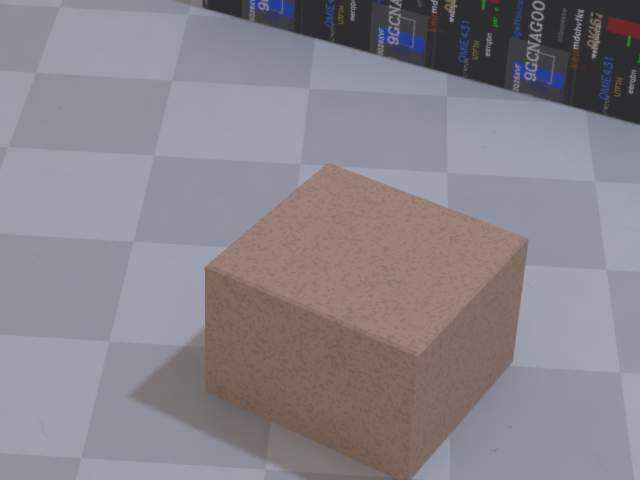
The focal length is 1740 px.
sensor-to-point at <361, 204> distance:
492 mm
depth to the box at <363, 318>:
450 mm
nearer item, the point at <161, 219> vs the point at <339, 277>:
The point at <339, 277>
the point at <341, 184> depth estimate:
500 mm
